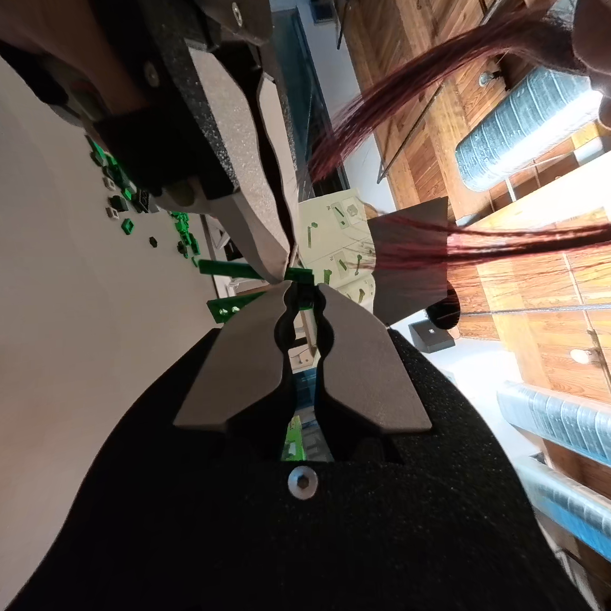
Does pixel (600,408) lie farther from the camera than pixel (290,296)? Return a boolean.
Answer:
true
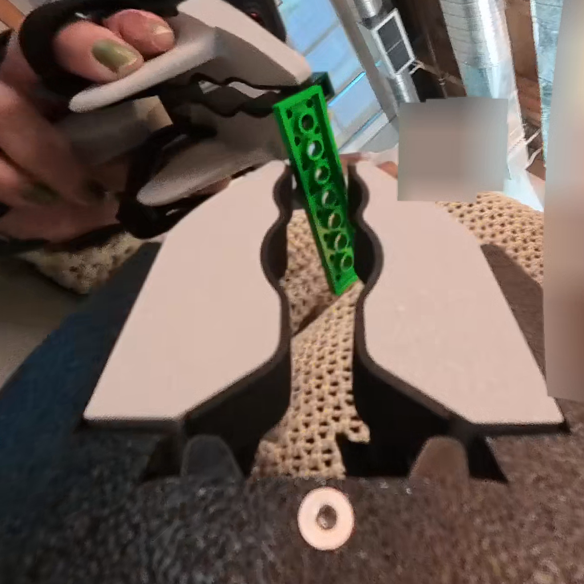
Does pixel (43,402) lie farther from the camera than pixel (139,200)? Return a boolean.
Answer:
false
